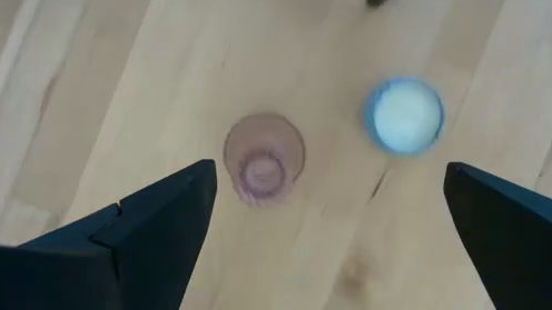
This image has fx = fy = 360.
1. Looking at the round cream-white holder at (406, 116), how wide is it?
6.4 cm
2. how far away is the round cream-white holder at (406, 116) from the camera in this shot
29.2 cm
